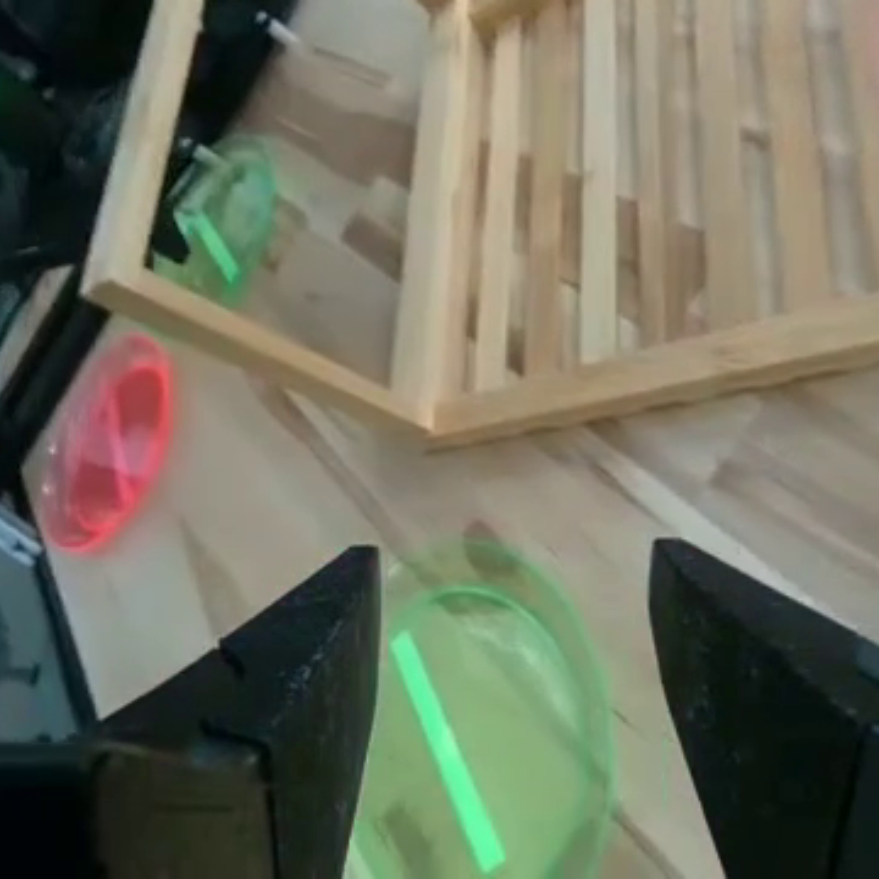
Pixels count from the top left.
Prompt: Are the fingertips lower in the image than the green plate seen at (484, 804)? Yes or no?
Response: No

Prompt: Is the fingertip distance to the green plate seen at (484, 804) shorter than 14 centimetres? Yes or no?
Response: No

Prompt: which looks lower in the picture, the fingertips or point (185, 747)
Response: Point (185, 747)

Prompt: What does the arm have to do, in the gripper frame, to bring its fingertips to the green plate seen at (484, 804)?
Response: Right by 0.4 centimetres, down by 17.9 centimetres, forward by 13.5 centimetres

